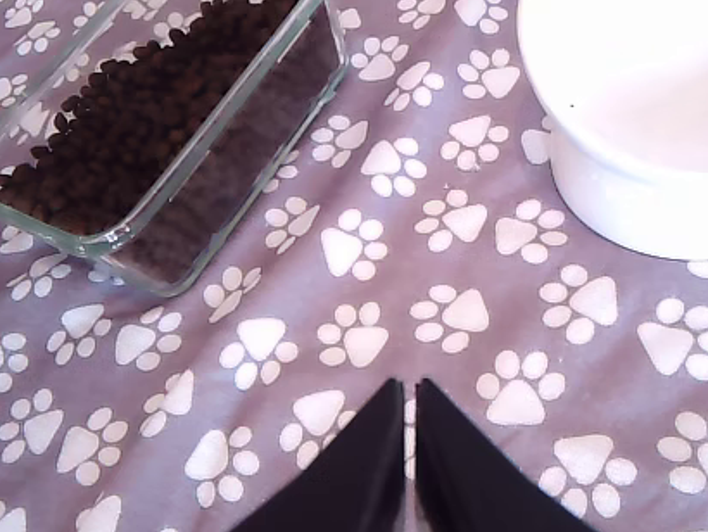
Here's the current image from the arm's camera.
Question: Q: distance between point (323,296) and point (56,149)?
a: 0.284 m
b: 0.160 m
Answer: b: 0.160 m

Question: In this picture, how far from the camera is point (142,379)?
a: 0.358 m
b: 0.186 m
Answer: a: 0.358 m

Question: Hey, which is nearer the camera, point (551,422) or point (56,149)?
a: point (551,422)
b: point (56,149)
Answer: a: point (551,422)

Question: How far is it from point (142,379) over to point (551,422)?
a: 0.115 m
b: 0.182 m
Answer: b: 0.182 m

